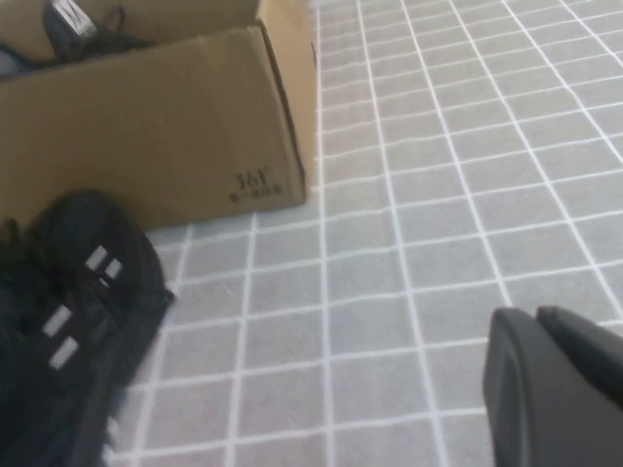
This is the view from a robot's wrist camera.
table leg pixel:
not visible
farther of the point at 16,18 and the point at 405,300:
the point at 16,18
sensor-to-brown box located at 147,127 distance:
369 millimetres
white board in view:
N
